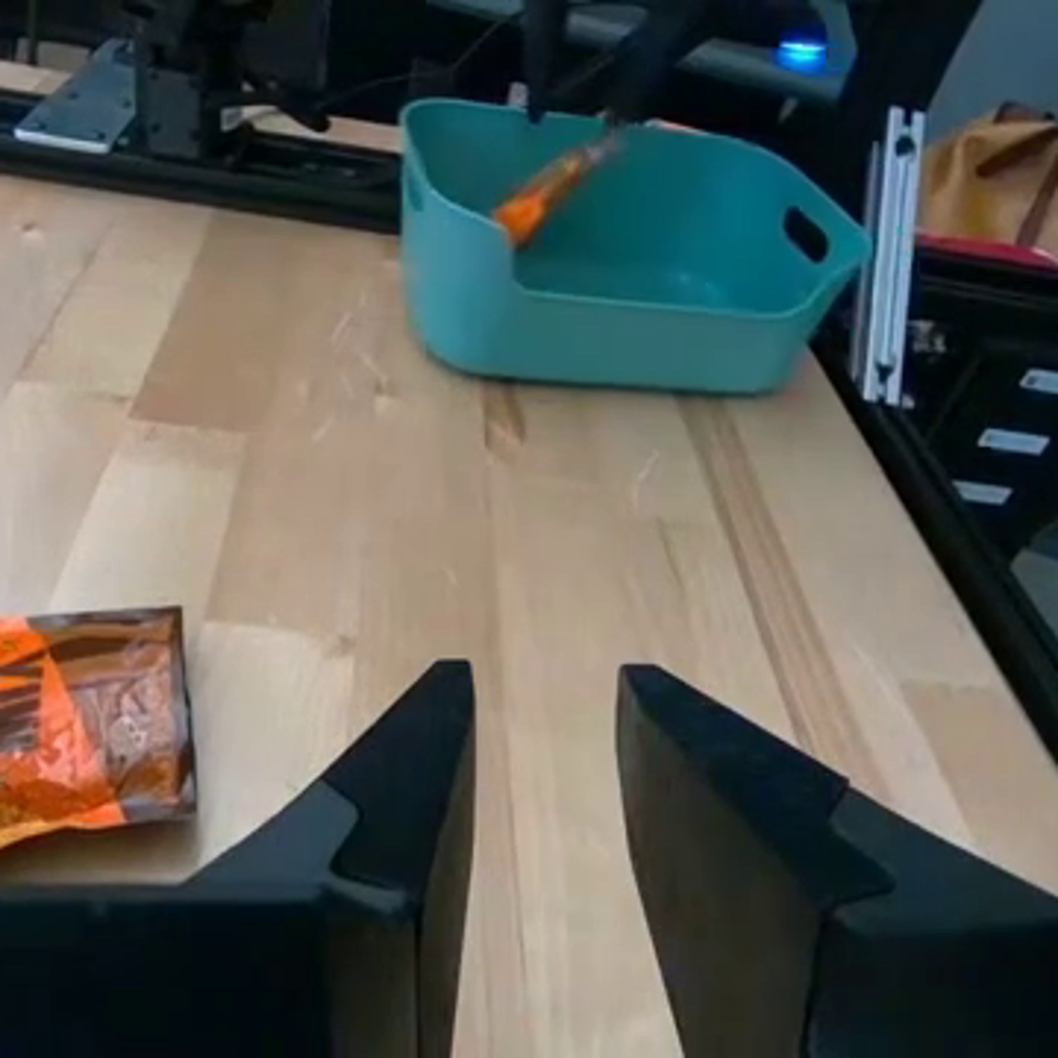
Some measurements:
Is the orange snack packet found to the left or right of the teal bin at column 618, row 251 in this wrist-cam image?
left

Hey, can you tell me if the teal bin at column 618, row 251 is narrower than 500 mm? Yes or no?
Yes.

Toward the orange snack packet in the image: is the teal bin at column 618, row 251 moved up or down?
down

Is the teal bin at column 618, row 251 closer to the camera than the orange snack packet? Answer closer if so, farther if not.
farther

